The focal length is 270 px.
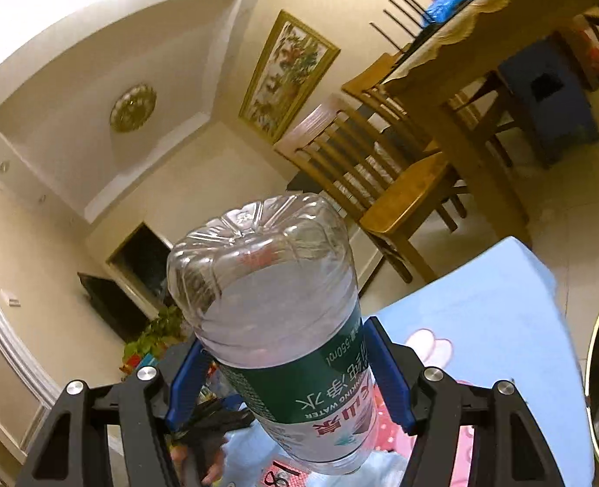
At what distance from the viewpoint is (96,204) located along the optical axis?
273.1 centimetres

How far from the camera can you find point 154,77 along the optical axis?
82.84 inches

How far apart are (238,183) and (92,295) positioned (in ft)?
8.378

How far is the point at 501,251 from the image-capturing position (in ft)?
0.979

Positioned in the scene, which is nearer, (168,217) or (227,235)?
(227,235)

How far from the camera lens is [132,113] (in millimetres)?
2086

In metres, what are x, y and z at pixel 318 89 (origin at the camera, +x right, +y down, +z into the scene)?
(0.204, -1.557, 2.389)

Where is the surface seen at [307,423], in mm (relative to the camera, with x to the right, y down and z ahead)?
(4, 72, 90)

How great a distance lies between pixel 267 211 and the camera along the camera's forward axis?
9.0cm

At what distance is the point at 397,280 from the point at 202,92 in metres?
3.263

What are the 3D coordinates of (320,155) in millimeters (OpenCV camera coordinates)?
(92, -379, 1109)

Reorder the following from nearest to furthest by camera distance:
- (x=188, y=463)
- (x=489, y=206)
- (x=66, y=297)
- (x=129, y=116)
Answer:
(x=188, y=463) < (x=489, y=206) < (x=66, y=297) < (x=129, y=116)

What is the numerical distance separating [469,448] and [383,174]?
1.128 metres

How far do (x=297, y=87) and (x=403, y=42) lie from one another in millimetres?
1295

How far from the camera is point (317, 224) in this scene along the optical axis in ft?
0.254

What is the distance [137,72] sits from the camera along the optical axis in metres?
1.854

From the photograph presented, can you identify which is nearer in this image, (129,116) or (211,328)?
(211,328)

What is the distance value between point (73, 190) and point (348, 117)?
3.068m

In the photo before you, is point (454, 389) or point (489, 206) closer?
point (454, 389)

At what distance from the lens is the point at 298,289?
0.073m

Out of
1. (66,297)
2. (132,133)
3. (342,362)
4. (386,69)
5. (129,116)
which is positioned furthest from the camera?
(132,133)

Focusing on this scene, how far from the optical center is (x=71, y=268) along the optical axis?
5.873 ft

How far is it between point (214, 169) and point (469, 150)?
3.501 meters
